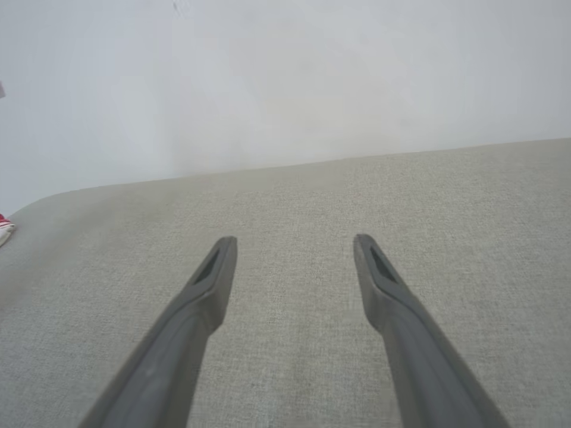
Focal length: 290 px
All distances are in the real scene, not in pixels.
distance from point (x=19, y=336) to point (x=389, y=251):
35.1 centimeters
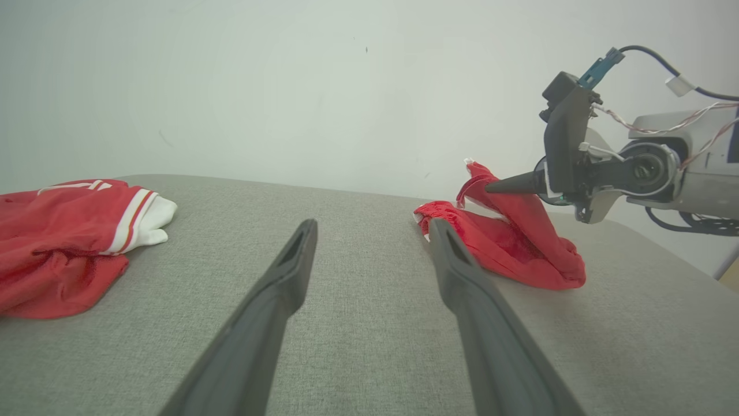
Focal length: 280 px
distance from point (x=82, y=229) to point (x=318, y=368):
24.2 centimeters
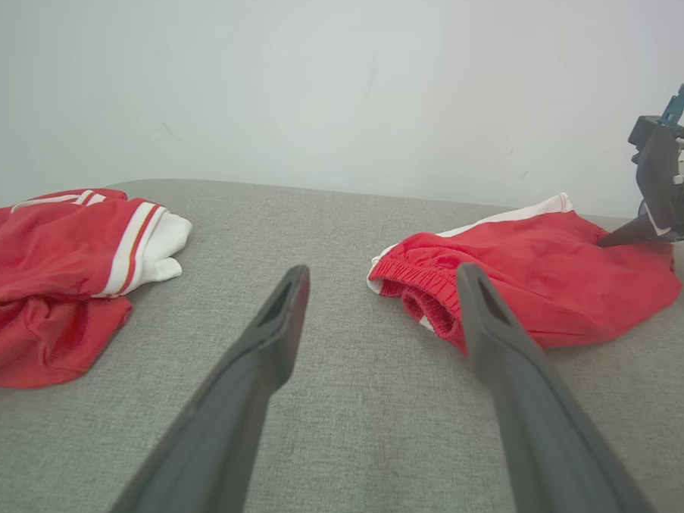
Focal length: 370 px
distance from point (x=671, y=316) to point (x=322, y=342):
28.5 centimeters
